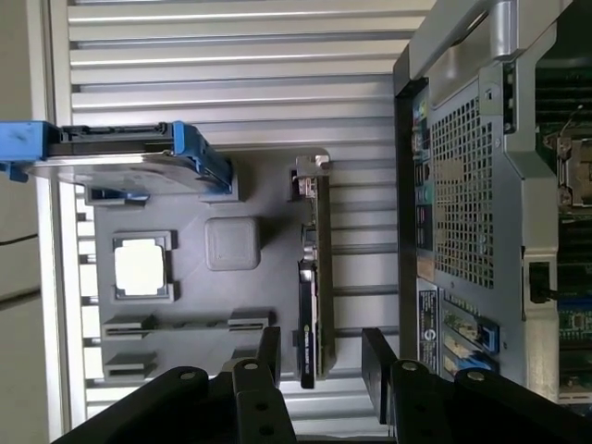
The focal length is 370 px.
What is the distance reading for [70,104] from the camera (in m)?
0.34

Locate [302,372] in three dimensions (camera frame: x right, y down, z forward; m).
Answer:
(0.005, 0.108, 0.268)

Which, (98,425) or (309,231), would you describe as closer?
(98,425)

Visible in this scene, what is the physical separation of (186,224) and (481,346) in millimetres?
251

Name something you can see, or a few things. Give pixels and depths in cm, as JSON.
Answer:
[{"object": "gpu", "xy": [308, 277], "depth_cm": 26.4}]

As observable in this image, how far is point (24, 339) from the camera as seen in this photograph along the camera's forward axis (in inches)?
46.15

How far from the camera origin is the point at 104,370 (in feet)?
1.03

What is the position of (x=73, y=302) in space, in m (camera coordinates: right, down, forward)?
(-0.210, 0.072, 0.341)

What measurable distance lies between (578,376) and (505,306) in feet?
0.72

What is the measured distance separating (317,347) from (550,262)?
15.8 cm

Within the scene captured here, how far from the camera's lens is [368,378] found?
138 millimetres

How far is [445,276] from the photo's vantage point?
0.26 metres

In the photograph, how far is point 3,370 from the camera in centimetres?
117.8

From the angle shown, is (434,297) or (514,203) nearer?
(514,203)

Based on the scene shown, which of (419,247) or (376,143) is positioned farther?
(376,143)

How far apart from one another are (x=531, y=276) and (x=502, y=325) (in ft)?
0.11

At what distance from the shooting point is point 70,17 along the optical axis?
1.102ft

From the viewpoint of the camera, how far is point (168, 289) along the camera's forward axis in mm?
323
